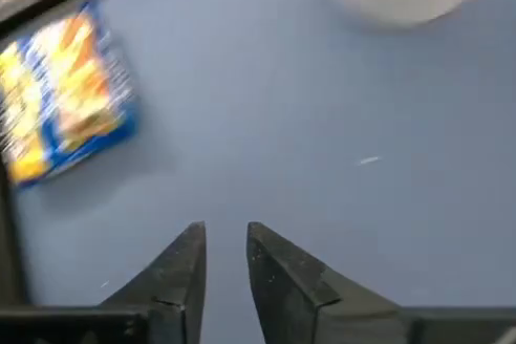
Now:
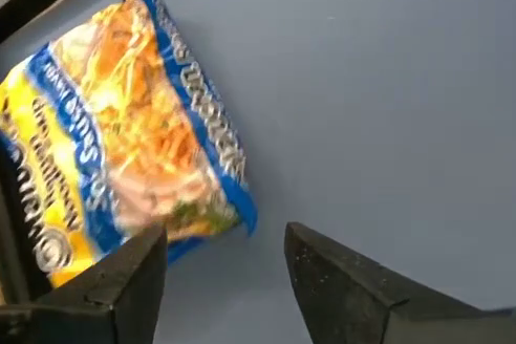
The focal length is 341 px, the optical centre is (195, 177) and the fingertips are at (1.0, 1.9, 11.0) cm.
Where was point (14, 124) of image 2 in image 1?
[1, 81]
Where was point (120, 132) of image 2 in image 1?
[66, 77]
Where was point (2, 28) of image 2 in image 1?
[2, 32]
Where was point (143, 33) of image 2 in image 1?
[89, 27]
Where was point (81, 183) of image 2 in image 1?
[38, 110]
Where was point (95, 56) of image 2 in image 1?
[60, 39]
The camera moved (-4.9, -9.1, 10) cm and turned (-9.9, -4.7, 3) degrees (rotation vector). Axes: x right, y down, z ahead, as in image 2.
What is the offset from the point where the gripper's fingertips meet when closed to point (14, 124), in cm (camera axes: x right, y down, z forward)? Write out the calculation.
Match in image 1: (1, 81)
Lens distortion: small
Corrected for the turn = (1, 81) rotated by (9.9, 4.7, -3) degrees = (20, 30)
Disparity in y = 30 − 124 = -94 px
Pixels from centre = 30 − 177 = -147 px
Depth = (focal length × move down − pixels from centre × move ahead) ÷ disparity = (341 × (-9.1) − (-147) × 10) ÷ (-94) = (-3103.1 − (-1470)) ÷ (-94) = -1633.1 ÷ (-94) = 17.4 cm
Right of the camera = (x − centre x) × depth ÷ focal length = (14 − 195) × 17.4 ÷ 341 = -9.2 cm
Down from the camera = (y − centre y) × depth ÷ focal length = (124 − 177) × 17.4 ÷ 341 = -2.7 cm
From the fingertips = (right, down, depth) − fingertips = (-9.2, -2.7, 17.4) − (1.0, 1.9, 11.0) = (-10.2, -4.6, 6.4) cm
Between the fingers? no
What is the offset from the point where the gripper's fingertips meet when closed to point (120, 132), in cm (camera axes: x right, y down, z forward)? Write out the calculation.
Match in image 1: (66, 77)
Lens distortion: small
Corrected for the turn = (66, 77) rotated by (9.9, 4.7, -3) degrees = (83, 20)
Disparity in y = 20 − 132 = -112 px
Pixels from centre = 20 − 177 = -157 px
Depth = (focal length × move down − pixels from centre × move ahead) ÷ disparity = (341 × (-9.1) − (-157) × 10) ÷ (-112) = (-3103.1 − (-1570)) ÷ (-112) = -1533.1 ÷ (-112) = 13.7 cm
Right of the camera = (x − centre x) × depth ÷ focal length = (120 − 195) × 13.7 ÷ 341 = -3.0 cm
Down from the camera = (y − centre y) × depth ÷ focal length = (132 − 177) × 13.7 ÷ 341 = -1.8 cm
From the fingertips = (right, down, depth) − fingertips = (-3.0, -1.8, 13.7) − (1.0, 1.9, 11.0) = (-4.0, -3.7, 2.7) cm
Between the fingers? no
